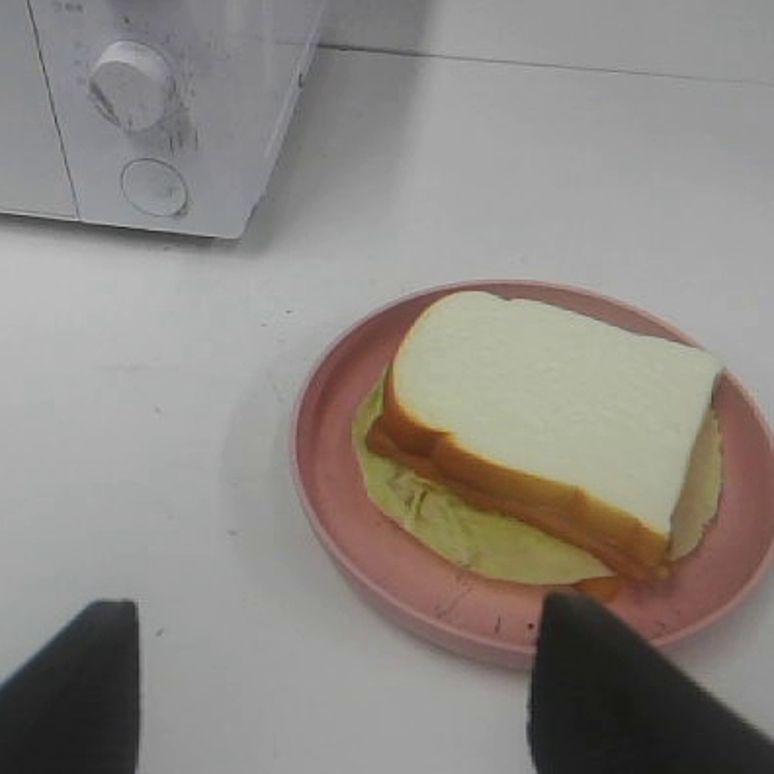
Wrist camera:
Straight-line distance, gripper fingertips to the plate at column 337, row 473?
30.5 cm

